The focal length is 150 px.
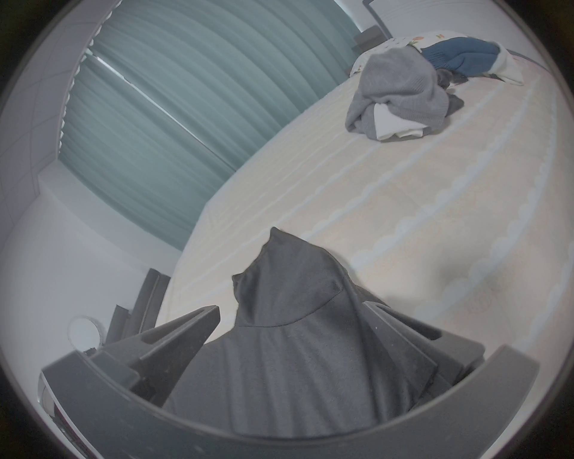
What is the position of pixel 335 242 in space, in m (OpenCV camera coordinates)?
(0.062, 0.016, 0.192)

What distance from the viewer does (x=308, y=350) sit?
133mm

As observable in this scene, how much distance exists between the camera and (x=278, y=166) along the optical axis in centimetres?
51.3

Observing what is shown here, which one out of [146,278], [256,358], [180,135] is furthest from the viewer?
[146,278]

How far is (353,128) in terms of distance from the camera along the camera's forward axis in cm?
30.5

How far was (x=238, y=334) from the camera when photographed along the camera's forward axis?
7.84 inches

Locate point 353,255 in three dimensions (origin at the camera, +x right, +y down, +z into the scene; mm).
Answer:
(75, 29, 165)

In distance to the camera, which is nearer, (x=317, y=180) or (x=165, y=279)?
(x=317, y=180)

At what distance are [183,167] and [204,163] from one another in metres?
0.25

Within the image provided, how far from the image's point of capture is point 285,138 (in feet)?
2.35

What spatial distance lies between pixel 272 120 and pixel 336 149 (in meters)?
1.11

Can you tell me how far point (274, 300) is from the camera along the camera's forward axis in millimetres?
198

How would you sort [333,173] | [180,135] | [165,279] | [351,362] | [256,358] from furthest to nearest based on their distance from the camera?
[165,279] > [180,135] > [333,173] > [256,358] > [351,362]

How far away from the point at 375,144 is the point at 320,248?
222 mm

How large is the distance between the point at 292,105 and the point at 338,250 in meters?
1.35

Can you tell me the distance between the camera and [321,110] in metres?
0.63

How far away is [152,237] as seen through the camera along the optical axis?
1.90m

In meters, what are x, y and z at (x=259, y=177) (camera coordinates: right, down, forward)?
(-0.111, -0.208, 0.596)

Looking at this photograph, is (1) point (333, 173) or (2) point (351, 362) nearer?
(2) point (351, 362)

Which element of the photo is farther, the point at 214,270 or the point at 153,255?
the point at 153,255

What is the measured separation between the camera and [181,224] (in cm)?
184.5

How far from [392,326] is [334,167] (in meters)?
0.29

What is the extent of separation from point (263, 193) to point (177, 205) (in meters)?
1.72
